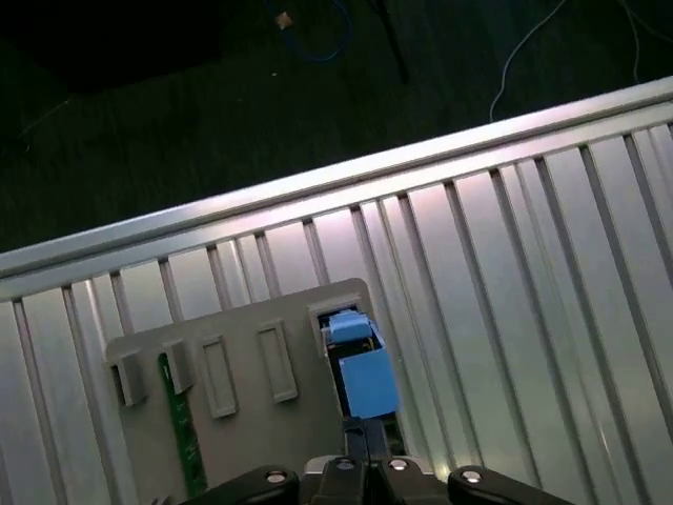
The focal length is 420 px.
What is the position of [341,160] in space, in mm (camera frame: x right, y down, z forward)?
(12, -270, 1155)

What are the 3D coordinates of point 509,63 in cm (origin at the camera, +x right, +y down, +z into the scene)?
(49.9, -56.1, 119.1)

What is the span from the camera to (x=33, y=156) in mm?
1143

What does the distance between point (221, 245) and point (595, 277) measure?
30.4 cm

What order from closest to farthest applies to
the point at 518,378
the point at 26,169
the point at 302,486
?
1. the point at 302,486
2. the point at 518,378
3. the point at 26,169

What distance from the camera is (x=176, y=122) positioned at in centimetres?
115.6

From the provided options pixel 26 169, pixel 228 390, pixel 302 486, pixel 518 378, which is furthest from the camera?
pixel 26 169

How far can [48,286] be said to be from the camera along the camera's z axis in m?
0.325

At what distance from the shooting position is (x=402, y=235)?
33.5 cm

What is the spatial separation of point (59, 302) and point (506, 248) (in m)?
0.359

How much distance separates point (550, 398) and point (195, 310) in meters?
0.291

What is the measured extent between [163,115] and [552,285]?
1.136 m

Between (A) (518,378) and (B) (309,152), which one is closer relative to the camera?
(A) (518,378)

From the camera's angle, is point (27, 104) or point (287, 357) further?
point (27, 104)

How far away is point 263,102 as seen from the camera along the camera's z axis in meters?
1.167

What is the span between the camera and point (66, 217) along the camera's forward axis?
1.128 meters

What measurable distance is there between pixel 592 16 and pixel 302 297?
4.559ft

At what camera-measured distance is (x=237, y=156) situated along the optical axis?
3.769 ft

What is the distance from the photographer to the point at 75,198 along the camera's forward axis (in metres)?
1.133

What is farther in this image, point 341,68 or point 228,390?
point 341,68

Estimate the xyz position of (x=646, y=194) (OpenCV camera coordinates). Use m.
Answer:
(0.258, -0.053, 0.343)

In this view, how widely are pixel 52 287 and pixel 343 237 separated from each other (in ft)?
0.769

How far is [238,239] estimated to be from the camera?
333mm
